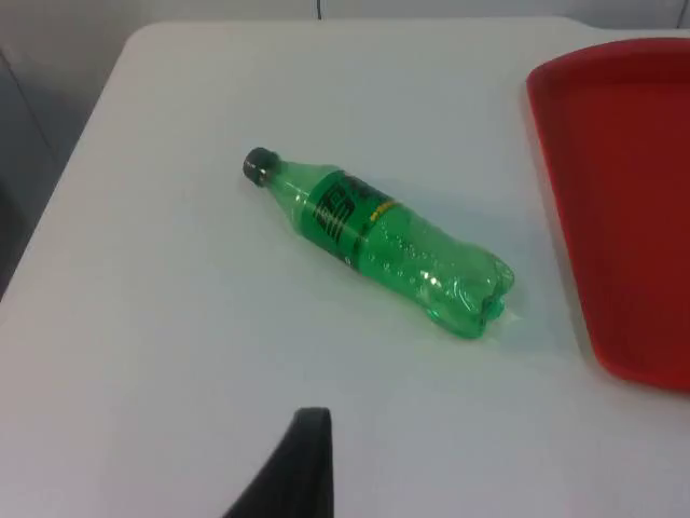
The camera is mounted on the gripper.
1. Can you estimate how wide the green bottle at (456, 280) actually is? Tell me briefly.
Maybe 5.7 cm.
